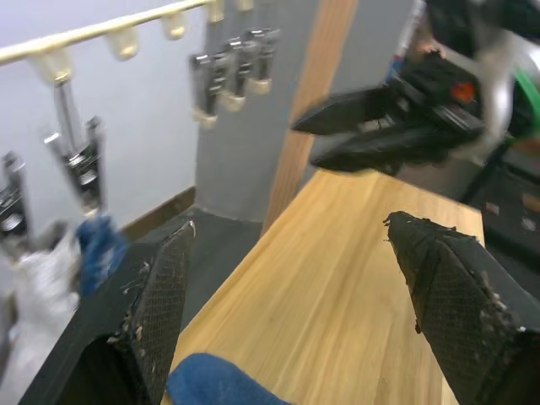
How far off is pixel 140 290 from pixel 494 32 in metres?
0.19

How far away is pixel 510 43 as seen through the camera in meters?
0.16

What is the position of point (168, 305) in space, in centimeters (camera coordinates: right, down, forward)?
(-2.3, 2.4, 7.6)

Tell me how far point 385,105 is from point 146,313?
0.614ft

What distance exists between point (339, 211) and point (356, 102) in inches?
10.95

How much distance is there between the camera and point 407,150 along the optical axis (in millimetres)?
172

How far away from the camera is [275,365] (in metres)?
0.28

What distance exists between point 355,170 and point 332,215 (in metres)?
0.28

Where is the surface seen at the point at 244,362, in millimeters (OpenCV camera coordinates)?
(-20, 131, 269)

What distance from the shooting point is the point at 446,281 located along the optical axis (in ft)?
0.24

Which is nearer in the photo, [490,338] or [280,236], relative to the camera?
[490,338]

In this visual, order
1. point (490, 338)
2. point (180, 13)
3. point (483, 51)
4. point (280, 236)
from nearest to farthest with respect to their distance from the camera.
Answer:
point (490, 338) < point (483, 51) < point (180, 13) < point (280, 236)

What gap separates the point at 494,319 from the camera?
0.06 m

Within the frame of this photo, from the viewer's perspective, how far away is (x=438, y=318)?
77mm

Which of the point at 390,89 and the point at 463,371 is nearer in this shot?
the point at 463,371

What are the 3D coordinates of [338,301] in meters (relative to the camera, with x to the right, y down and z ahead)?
(0.072, 0.104, 0.343)

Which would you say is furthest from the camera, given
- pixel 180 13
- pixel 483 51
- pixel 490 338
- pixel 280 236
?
pixel 280 236

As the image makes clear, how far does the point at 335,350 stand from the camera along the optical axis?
0.30 metres

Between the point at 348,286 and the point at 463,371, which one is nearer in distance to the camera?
the point at 463,371

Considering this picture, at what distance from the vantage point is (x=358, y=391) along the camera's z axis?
10.90 inches

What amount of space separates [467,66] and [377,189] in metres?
0.38

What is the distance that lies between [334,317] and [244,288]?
0.09 metres

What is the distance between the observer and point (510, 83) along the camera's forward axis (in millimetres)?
168
